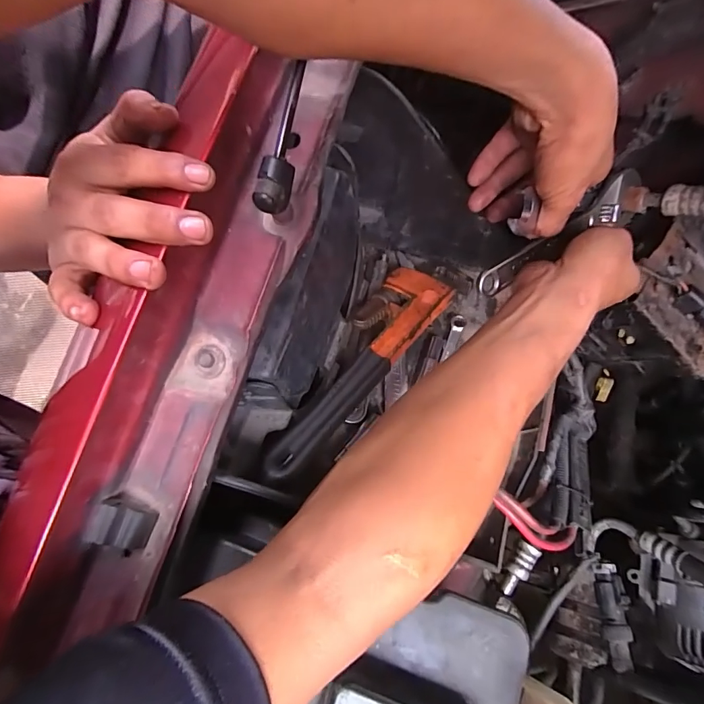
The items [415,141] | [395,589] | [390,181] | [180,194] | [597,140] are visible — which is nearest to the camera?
[395,589]

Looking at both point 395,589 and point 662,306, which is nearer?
point 395,589

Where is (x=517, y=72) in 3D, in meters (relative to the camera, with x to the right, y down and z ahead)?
(0.090, -0.151, 0.232)

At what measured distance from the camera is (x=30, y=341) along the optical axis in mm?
1323

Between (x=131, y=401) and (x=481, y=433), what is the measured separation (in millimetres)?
188

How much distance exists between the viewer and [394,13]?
19.7cm

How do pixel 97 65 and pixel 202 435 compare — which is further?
pixel 97 65

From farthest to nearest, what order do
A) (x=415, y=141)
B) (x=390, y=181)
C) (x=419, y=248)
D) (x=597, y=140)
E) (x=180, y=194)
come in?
1. (x=419, y=248)
2. (x=390, y=181)
3. (x=415, y=141)
4. (x=597, y=140)
5. (x=180, y=194)

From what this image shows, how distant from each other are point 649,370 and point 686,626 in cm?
35.5

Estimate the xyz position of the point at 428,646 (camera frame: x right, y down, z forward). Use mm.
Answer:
(50, 193, 268)

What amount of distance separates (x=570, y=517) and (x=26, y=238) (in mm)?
502

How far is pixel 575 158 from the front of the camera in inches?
10.49

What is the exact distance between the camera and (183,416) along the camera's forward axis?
0.794 ft

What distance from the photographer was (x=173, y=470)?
23.5cm

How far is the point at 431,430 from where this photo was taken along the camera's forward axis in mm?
228

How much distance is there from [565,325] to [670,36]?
0.231 meters

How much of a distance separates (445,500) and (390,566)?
0.040 m

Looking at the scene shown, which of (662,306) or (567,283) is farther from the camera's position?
(662,306)

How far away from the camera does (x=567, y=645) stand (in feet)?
1.335

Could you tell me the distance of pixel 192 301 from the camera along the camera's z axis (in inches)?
9.84

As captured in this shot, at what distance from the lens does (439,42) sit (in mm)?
214

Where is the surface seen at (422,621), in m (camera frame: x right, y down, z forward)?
(0.047, 0.180, 0.273)

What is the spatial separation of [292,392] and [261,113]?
191 mm
